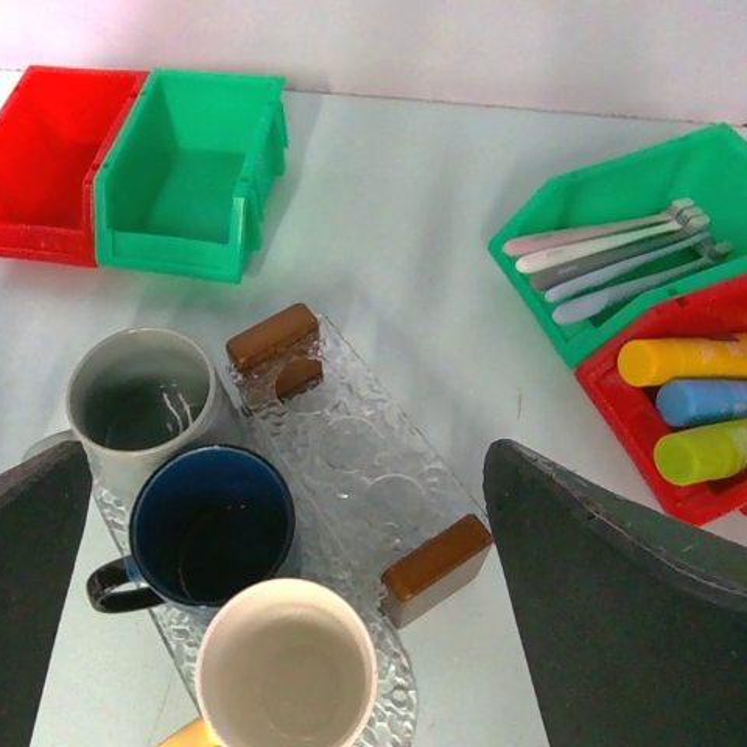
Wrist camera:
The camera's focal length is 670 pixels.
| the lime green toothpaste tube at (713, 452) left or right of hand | right |
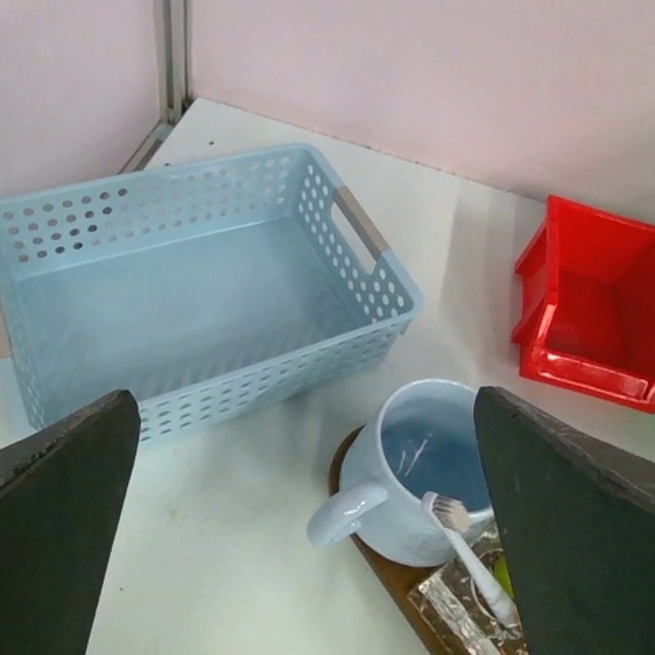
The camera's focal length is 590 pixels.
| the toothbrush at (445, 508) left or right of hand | right |
